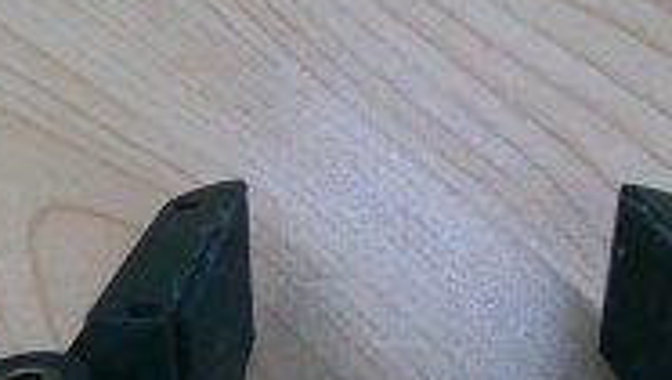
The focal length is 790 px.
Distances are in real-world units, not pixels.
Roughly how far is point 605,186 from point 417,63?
0.121 feet

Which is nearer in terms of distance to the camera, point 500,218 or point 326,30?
point 500,218

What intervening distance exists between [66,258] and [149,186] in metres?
0.016

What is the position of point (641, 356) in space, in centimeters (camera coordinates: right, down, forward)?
(3.4, 1.9, 8.6)

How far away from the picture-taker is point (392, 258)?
0.372ft

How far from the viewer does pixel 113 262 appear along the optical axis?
0.375 feet

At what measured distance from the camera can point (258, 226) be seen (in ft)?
0.383

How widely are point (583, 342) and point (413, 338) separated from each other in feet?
0.076

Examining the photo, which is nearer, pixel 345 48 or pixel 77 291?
pixel 77 291

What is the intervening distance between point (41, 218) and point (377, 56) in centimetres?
6.0

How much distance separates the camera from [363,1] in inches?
5.52

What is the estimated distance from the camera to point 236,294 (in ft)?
0.292

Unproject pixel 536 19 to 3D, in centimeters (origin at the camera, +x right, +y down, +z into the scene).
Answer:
(3.5, -3.0, 13.7)

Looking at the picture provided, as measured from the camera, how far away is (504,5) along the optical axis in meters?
0.139

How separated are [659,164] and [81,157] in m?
0.090

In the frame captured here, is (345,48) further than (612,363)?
Yes

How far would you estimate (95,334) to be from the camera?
6.8cm

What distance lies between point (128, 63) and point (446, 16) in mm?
55

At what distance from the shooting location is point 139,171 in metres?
0.123

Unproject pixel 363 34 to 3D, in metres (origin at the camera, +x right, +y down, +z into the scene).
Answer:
(0.005, -0.027, 0.136)

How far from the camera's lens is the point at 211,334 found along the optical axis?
0.077 metres
